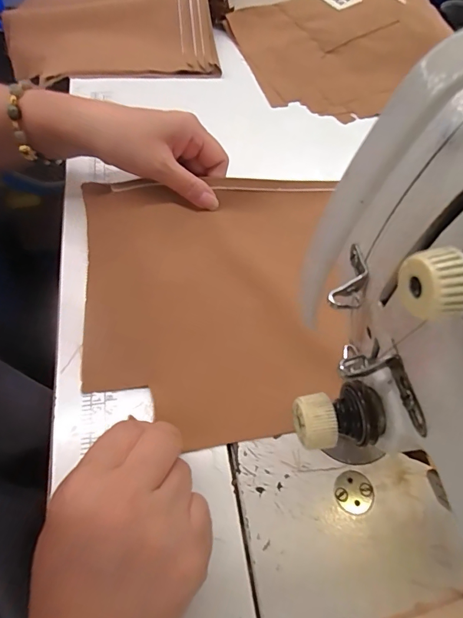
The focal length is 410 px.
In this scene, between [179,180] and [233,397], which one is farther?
[179,180]

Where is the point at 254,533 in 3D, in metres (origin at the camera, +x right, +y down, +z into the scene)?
(0.014, 0.133, 0.246)

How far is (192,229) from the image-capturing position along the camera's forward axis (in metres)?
0.352

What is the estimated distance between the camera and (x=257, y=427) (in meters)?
0.280

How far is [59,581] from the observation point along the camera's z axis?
6.84 inches

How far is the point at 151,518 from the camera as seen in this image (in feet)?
0.589

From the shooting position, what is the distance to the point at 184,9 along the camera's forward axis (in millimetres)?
539

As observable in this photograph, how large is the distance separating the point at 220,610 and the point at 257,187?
0.318 metres

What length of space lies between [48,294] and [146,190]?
0.603 m

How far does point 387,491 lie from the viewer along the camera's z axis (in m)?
0.262

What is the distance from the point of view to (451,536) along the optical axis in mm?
248

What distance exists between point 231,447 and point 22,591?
0.189m

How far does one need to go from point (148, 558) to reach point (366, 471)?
0.511 ft

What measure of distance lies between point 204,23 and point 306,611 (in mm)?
630

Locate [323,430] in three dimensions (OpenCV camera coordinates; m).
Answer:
(0.034, 0.044, 0.150)

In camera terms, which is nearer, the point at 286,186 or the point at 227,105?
the point at 286,186

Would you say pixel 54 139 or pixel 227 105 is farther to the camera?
pixel 227 105

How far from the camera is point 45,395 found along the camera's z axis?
14.91 inches

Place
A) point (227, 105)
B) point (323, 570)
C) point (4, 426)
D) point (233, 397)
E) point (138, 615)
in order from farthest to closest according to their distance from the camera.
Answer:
point (227, 105)
point (4, 426)
point (233, 397)
point (323, 570)
point (138, 615)

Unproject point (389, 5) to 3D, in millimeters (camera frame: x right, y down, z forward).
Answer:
(216, -417, 549)

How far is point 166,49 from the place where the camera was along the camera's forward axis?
52.5 cm

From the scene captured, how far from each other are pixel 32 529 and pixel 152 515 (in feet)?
0.672

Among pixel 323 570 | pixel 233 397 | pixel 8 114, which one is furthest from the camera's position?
pixel 8 114
